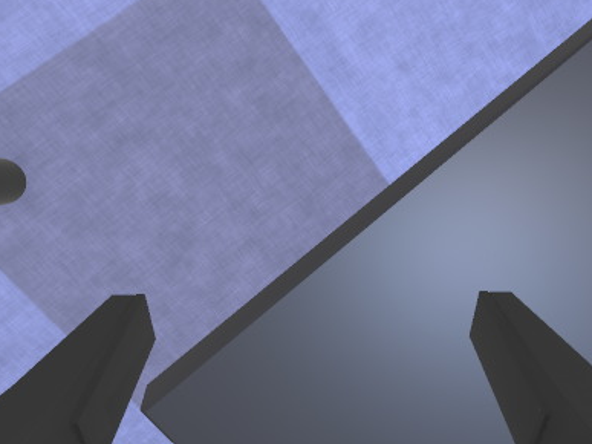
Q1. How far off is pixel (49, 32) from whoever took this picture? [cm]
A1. 87.3 centimetres

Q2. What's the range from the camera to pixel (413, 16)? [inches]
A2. 39.7 inches

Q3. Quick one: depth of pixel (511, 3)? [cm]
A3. 105.5 centimetres

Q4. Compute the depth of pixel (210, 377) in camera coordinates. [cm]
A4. 21.8 centimetres

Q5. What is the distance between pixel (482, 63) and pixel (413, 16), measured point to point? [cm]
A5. 21.3 centimetres

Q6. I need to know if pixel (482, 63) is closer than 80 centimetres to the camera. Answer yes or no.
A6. no

